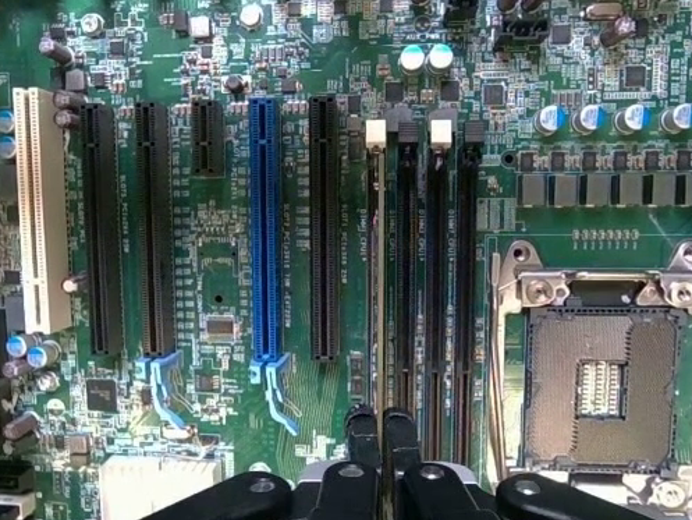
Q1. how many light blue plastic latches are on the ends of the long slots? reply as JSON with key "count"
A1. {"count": 2}

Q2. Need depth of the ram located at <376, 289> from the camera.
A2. 0.194 metres

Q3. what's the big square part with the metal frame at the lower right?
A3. It's a CPU socket with no processor fitted.

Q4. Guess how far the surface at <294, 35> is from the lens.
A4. 0.191 metres

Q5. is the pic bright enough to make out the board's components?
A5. Yes, the board is well lit and its components are easy to make out.

